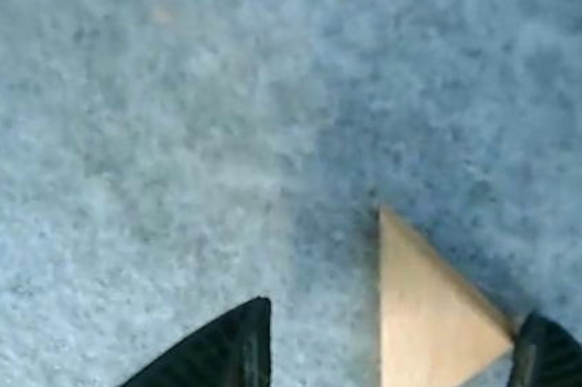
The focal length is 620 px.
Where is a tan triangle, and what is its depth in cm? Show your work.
Pixel: (444, 332)
Edges: (381, 322), (507, 320)
Size in pixels = sqrt((507 - 381)^2 + (322 - 320)^2) = 126 px
Actual size ≈ 2.4 cm
Depth = focal length * actual size / size in pixels = 620 * 2.4 / 126 = 11.8 cm
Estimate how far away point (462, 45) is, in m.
0.101
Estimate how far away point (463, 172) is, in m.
0.109
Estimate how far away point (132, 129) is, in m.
0.127
